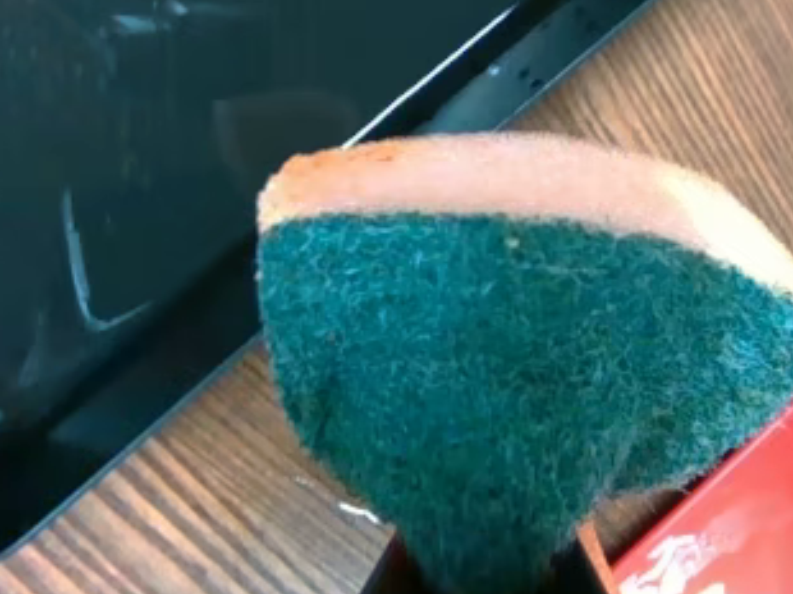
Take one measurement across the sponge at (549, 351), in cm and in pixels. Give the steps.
Actual size ≈ 4.1 cm
Edge pixels: (387, 144), (653, 485)
Size in the image = sqrt((653 - 387)^2 + (485 - 144)^2) = 432 px
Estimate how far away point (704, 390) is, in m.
0.075
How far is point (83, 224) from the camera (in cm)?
16.7
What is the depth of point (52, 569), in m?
0.183
